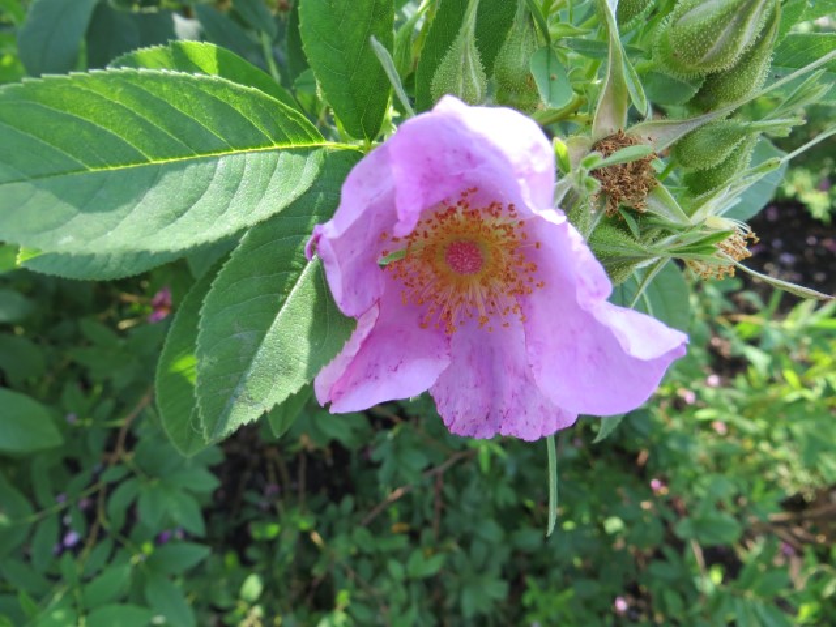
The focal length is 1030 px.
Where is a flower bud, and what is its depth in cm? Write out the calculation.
Position in the image: (724, 140)
Opposite edges: (673, 156), (798, 118)
Size in the image = sqrt((798 - 673)**2 + (156 - 118)**2) = 131 px
Actual size ~ 1.8 cm
Depth = focal length * actual size / size in the image = 1030 * 1.8 / 131 = 14.2 cm
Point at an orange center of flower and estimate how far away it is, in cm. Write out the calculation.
Position in the image: (465, 265)
Opposite edges: (385, 271), (538, 247)
Size in the image = sqrt((538 - 385)**2 + (271 - 247)**2) = 155 px
Actual size ~ 2.3 cm
Depth = focal length * actual size / size in the image = 1030 * 2.3 / 155 = 15.3 cm
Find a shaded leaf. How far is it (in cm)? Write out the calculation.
Position in the image: (271, 315)
Opposite edges: (221, 435), (336, 153)
Size in the image = sqrt((336 - 221)**2 + (435 - 153)**2) = 305 px
Actual size ~ 4.0 cm
Depth = focal length * actual size / size in the image = 1030 * 4.0 / 305 = 13.5 cm
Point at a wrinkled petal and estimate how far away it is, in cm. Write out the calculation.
Position in the image: (426, 186)
Opposite edges: (308, 254), (530, 120)
Size in the image = sqrt((530 - 308)**2 + (254 - 120)**2) = 259 px
Actual size ~ 3.2 cm
Depth = focal length * actual size / size in the image = 1030 * 3.2 / 259 = 12.7 cm
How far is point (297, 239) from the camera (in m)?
0.141
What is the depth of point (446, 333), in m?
0.153
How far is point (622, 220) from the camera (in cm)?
13.6
